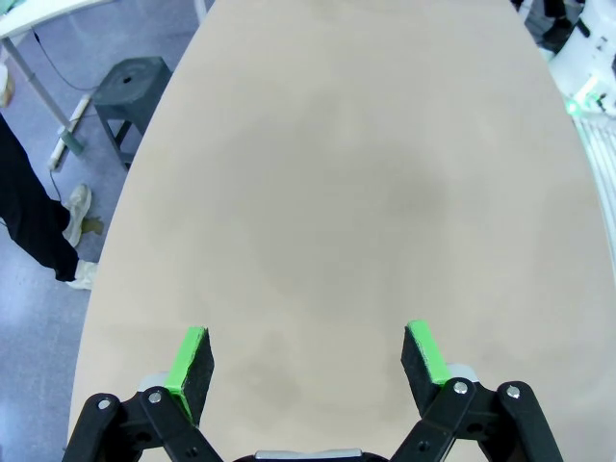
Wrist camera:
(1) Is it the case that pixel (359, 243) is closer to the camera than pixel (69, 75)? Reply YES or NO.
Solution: YES
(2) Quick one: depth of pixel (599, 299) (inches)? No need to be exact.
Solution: around 12 inches
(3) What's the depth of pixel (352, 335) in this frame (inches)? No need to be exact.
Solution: around 12 inches
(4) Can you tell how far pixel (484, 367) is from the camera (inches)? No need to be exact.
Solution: around 11 inches
